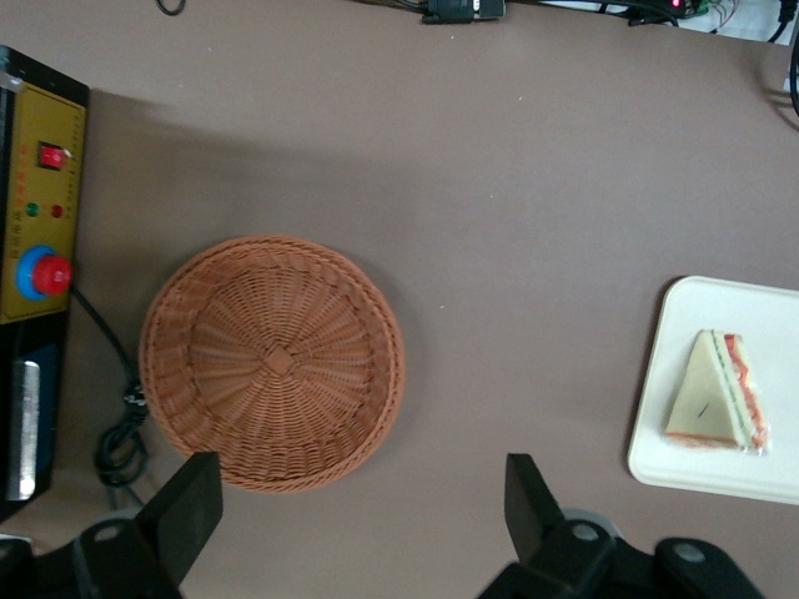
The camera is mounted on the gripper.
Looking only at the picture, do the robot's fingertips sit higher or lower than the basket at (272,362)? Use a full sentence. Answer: The robot's fingertips are lower in the picture.
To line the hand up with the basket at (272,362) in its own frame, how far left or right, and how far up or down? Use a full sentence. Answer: The gripper should go 0.140 m to the left and 0.082 m down.
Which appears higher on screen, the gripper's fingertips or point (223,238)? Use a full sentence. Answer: In the photo, point (223,238) appears higher than the gripper's fingertips.
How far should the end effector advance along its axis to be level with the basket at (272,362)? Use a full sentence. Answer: Projected onto the approach axis, the distance from the fingertips to the basket at (272,362) comes to 0.403 m.
